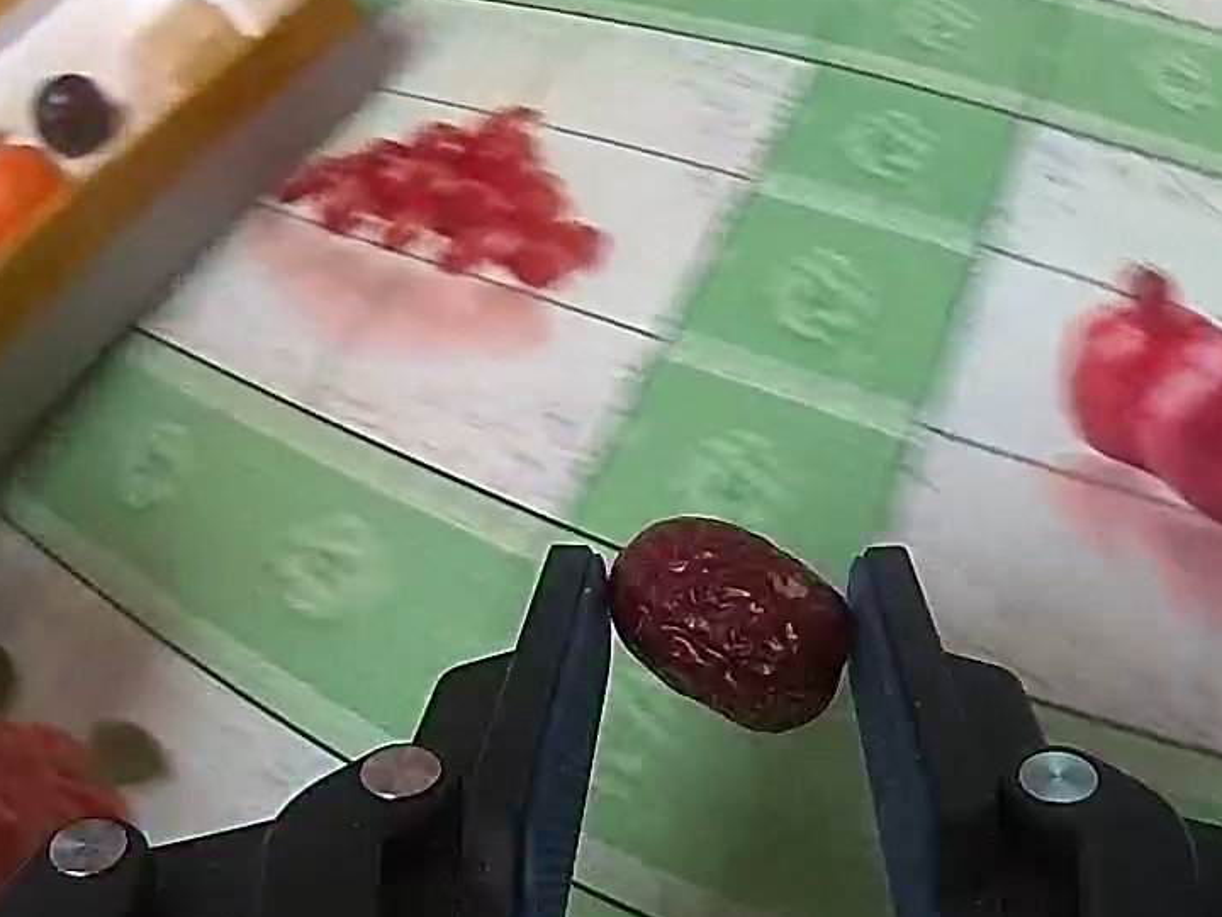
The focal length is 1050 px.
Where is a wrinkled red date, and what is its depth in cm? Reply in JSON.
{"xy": [734, 647], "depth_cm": 11.6}
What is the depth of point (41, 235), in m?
0.198
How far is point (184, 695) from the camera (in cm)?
17.7
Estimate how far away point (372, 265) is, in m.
0.242
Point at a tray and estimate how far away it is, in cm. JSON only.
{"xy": [131, 228], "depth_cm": 22.3}
